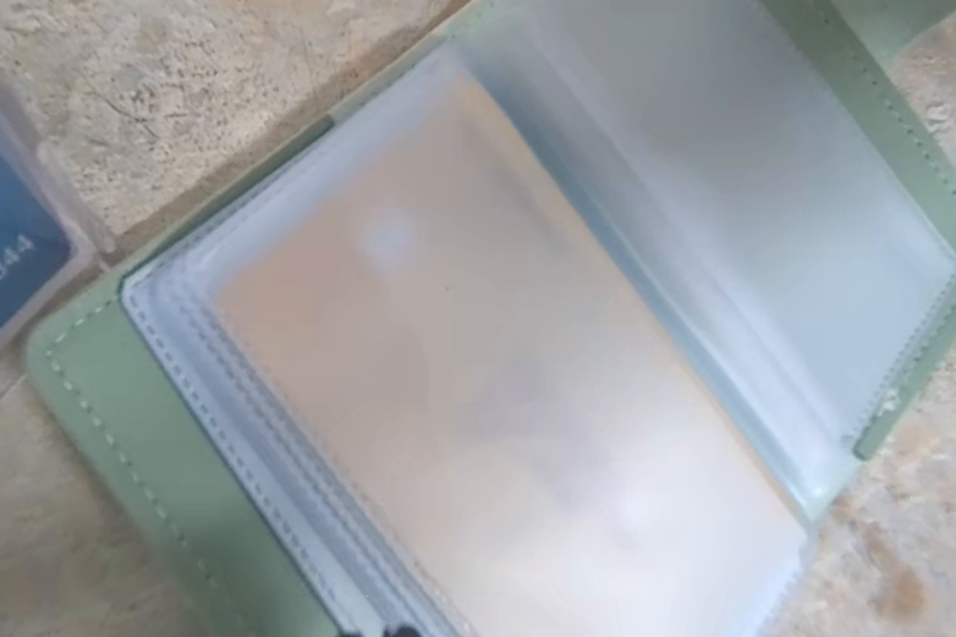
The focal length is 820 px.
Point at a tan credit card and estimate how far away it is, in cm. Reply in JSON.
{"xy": [459, 344], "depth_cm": 12.2}
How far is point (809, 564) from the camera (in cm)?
14.7
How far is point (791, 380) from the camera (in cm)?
14.5
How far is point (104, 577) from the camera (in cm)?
11.4
